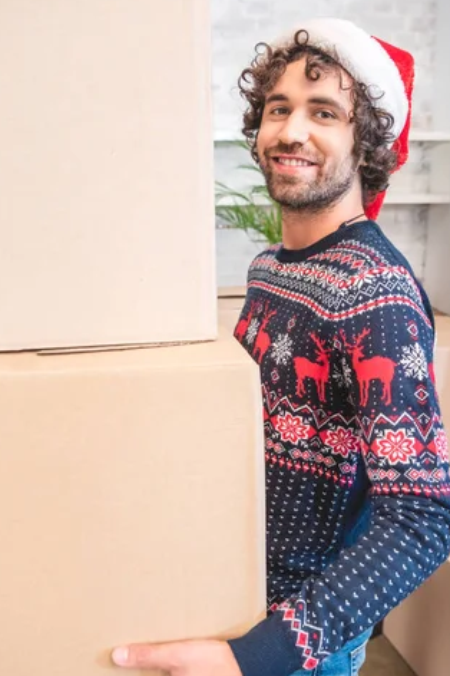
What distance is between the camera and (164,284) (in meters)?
0.60

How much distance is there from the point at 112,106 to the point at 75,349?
0.21m

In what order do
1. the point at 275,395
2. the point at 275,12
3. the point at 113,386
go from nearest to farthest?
the point at 113,386
the point at 275,395
the point at 275,12

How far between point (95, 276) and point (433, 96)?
2.36 meters

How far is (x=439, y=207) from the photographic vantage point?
8.45 feet

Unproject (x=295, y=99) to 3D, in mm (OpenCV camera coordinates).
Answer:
(97, -327, 931)

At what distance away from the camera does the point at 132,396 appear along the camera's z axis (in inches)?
22.4

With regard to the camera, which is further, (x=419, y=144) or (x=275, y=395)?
(x=419, y=144)

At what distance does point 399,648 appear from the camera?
1862mm

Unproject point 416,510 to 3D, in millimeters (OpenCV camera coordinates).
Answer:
(188, 169, 661)

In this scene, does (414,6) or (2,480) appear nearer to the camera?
(2,480)

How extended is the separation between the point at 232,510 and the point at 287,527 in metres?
0.27

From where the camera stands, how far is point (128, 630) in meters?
0.61

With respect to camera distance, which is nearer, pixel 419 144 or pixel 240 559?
pixel 240 559

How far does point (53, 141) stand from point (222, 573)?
410mm

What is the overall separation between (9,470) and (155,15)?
0.40m

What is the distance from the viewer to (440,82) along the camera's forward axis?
2.52m

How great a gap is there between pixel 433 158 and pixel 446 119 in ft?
0.50

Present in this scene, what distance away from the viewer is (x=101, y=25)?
0.54 metres

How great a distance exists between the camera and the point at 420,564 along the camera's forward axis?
664mm

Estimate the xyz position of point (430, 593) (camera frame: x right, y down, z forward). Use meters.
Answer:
(0.51, 0.64, 1.68)

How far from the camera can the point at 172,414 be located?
22.8 inches

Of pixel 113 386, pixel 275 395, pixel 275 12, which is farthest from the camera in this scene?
pixel 275 12
